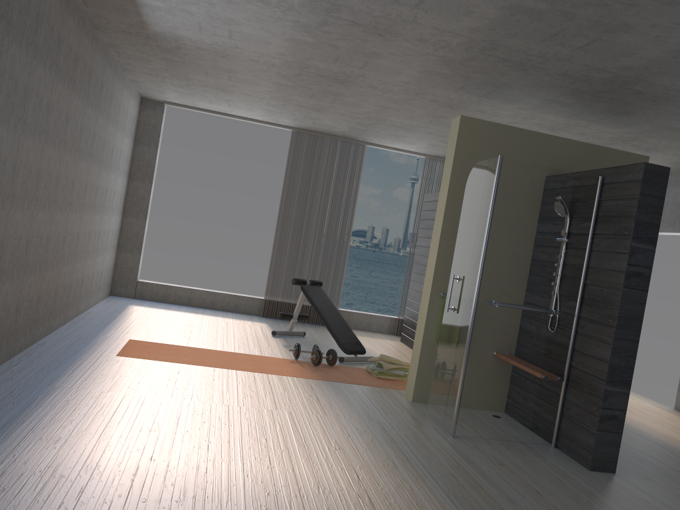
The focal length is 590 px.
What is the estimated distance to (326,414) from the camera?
4.32 meters

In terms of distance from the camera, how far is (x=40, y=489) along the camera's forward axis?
8.35 feet

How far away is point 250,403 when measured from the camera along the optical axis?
4291mm

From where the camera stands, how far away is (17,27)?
3.53m

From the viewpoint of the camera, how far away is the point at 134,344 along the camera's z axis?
549cm

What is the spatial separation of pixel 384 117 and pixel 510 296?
322cm

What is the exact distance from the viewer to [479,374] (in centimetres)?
430

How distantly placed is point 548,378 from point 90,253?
4.89m

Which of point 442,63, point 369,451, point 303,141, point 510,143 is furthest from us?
point 303,141

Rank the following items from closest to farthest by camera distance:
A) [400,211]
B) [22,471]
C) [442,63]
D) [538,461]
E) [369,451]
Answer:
[22,471] → [369,451] → [538,461] → [442,63] → [400,211]

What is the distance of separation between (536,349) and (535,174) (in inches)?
50.8

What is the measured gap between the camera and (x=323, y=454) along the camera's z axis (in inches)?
138

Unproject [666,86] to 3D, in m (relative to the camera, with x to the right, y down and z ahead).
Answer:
(2.36, -1.22, 4.26)

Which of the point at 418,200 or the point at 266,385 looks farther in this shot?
the point at 418,200

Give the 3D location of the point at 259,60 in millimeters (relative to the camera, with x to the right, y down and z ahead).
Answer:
(-732, -1762, 5342)

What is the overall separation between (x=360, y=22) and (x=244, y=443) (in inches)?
112

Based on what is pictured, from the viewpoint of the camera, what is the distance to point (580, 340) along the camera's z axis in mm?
4378

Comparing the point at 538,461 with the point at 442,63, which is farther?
the point at 442,63

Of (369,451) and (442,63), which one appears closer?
(369,451)

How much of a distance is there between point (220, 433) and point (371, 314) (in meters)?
5.45

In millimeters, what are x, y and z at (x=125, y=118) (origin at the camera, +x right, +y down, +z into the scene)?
(-2634, -1678, 7242)

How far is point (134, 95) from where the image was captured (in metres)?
7.56

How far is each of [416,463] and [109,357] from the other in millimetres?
2743
